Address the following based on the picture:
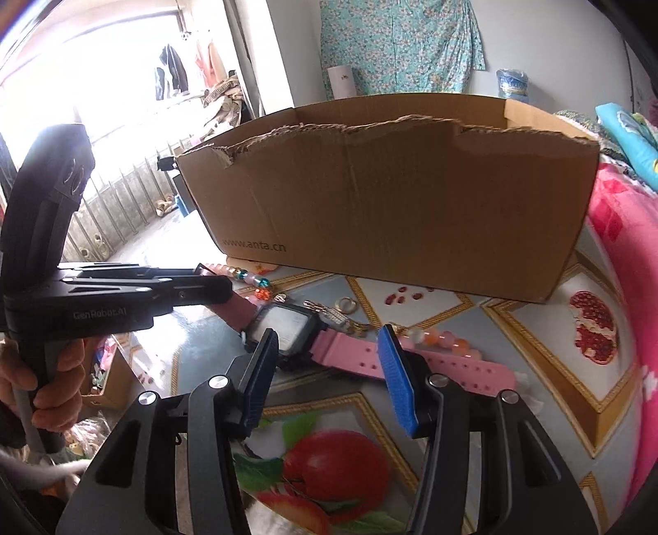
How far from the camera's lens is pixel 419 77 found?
1462 mm

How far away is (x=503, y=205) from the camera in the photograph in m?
0.11

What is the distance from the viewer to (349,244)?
17.9 cm

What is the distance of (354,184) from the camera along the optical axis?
0.14 m

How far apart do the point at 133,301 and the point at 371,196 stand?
5.51 inches

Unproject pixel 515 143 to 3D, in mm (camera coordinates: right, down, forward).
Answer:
(91, -62, 85)

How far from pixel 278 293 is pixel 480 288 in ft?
0.49

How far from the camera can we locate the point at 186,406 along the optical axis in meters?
0.07

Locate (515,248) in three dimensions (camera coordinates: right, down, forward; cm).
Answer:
(11.4, -1.4, 12.1)

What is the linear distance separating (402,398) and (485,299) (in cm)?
11.6

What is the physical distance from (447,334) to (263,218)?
0.525ft

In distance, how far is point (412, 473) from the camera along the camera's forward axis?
0.08 m

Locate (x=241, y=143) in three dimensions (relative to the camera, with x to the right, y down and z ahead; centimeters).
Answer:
(-6.1, -9.2, 15.7)

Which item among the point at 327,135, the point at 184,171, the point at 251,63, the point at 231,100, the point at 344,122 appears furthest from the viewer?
the point at 231,100

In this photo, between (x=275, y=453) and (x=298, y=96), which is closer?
(x=275, y=453)

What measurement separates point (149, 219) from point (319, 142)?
261.5 centimetres

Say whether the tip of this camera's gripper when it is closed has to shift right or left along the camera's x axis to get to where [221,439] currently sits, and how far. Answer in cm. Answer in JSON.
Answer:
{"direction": "left", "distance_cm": 2.9}

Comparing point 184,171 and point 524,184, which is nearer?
point 524,184

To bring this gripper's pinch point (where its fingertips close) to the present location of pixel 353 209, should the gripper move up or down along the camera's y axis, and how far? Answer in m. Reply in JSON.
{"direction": "up", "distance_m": 0.076}

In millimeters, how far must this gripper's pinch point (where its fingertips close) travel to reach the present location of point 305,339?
17

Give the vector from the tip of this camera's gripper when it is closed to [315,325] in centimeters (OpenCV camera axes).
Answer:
(-0.8, -0.4, 1.9)

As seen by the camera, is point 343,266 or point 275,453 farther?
point 343,266

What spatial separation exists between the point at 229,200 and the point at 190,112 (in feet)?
9.26

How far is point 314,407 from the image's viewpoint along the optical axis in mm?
122

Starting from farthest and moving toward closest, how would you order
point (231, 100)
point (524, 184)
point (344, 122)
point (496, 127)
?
point (231, 100) > point (344, 122) > point (496, 127) > point (524, 184)

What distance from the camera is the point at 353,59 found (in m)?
1.54

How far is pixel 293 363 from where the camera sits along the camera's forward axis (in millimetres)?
139
